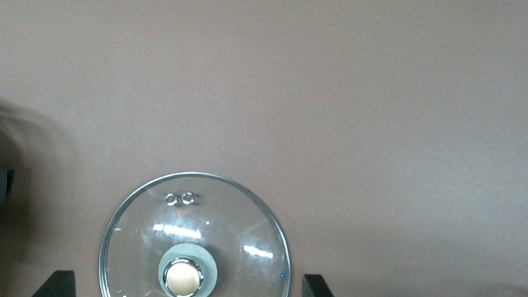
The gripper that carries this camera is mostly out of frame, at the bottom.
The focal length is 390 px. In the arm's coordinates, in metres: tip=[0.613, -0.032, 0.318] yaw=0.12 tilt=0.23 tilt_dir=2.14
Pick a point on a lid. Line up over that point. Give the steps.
Lid: pixel (196, 259)
Going straight down, the gripper lands at: (232, 228)
Offset right in the picture ~ -0.041 m
Offset up in the picture ~ -0.033 m
Picture right, in the arm's axes = (cos(yaw), sin(yaw)) = (cos(0.12), sin(0.12)) = (0.993, 0.120)
Picture up, in the arm's axes = (-sin(yaw), cos(yaw)) = (-0.120, 0.993)
Move = offset right * picture right + offset up * picture up = -0.041 * (0.993, 0.120) + (-0.033) * (-0.120, 0.993) = (-0.037, -0.038) m
Goal = tip + move = (0.613, -0.032) + (-0.037, -0.038) = (0.576, -0.070) m
Length of the move = sqrt((-0.037)**2 + (-0.038)**2) = 0.053 m
Lined up already (within 0.02 m)? 0.053 >= 0.02, so no
